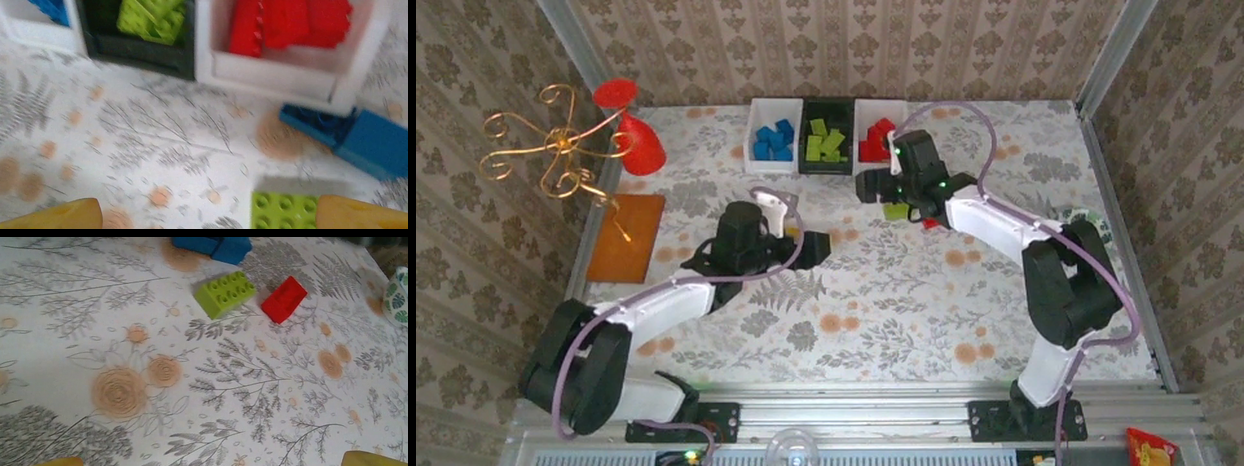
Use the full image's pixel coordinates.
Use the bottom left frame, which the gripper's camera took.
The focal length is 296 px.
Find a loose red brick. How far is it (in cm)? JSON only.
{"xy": [284, 299], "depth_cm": 33.8}
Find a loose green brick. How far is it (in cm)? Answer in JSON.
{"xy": [223, 294], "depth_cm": 29.3}
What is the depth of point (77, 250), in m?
0.26
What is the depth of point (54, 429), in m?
0.19
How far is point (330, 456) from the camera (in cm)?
29.2
